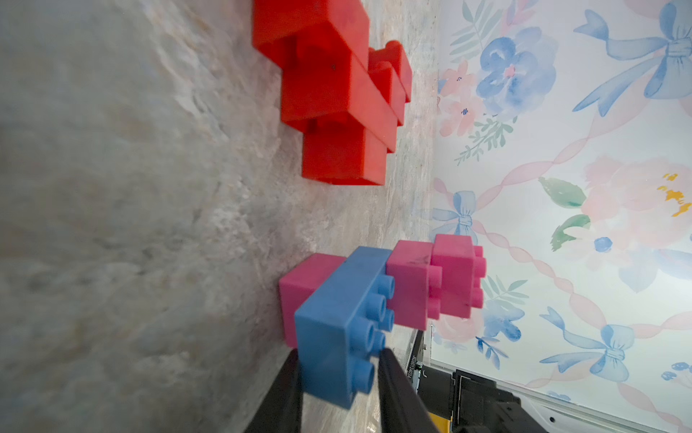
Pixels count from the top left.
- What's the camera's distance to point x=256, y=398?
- 95 mm
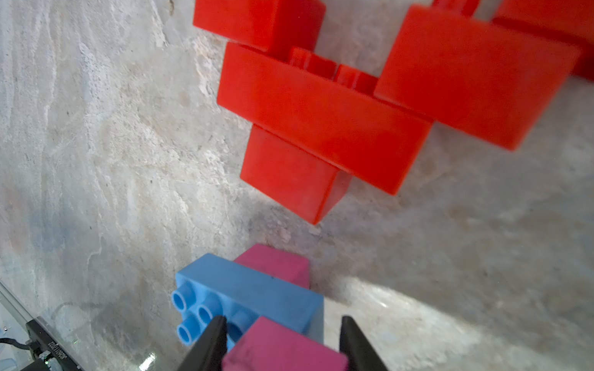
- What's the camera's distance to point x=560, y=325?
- 85 mm
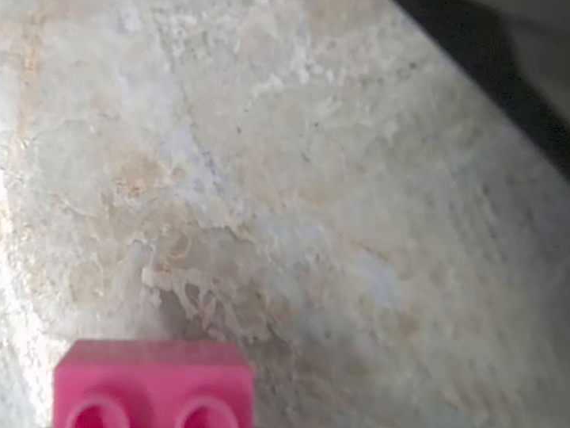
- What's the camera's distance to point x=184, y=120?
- 124 mm
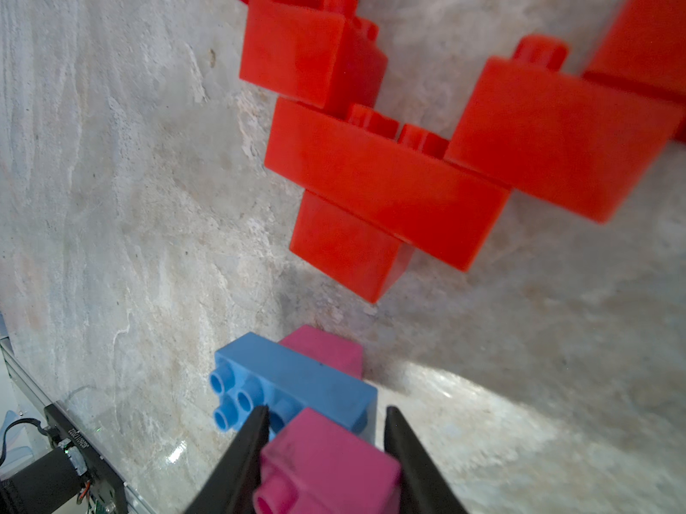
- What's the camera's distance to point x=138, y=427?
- 267 mm
